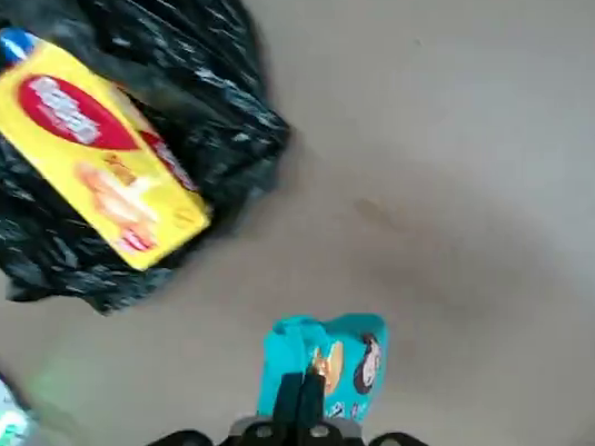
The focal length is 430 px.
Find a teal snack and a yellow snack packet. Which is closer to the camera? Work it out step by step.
Teal snack: pixel (344, 347), depth ≈ 16.8 cm
Yellow snack packet: pixel (75, 127), depth ≈ 38.3 cm
Compare the depths: 16.8 < 38.3
Closer: teal snack
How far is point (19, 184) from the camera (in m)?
0.48
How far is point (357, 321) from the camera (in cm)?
19.3
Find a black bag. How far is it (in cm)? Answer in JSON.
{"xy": [176, 43], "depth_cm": 40.6}
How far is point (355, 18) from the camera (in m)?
0.44
